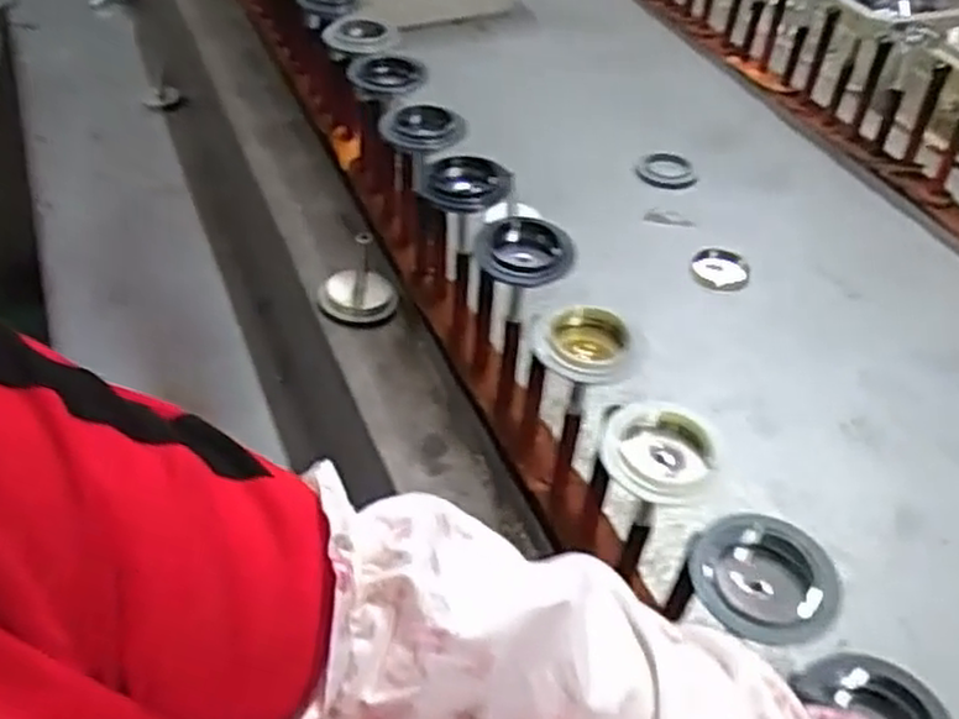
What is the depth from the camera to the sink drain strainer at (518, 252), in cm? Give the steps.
Edge pixels: (474, 252), (575, 252)
Real size across the line of sight ≈ 8.2 cm
Size in pixels = 575 − 474 = 101 px
Focal length ≈ 900 px
Depth = focal length × real size / size in pixels = 900 × 8.2 / 101 = 73.1 cm
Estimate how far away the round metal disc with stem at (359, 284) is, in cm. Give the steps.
Edge pixels: (360, 232), (360, 327)
Real size across the line of sight ≈ 10.0 cm
Size in pixels = 327 − 232 = 95 px
Depth = focal length × real size / size in pixels = 900 × 10.0 / 95 = 94.7 cm
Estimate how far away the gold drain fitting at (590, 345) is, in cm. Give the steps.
Edge pixels: (531, 349), (636, 349)
Real size across the line of sight ≈ 7.7 cm
Size in pixels = 636 − 531 = 105 px
Depth = focal length × real size / size in pixels = 900 × 7.7 / 105 = 66.0 cm
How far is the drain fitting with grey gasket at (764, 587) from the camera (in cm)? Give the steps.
Edge pixels: (690, 579), (839, 579)
Real size across the line of sight ≈ 8.5 cm
Size in pixels = 839 − 690 = 149 px
Depth = focal length × real size / size in pixels = 900 × 8.5 / 149 = 51.3 cm
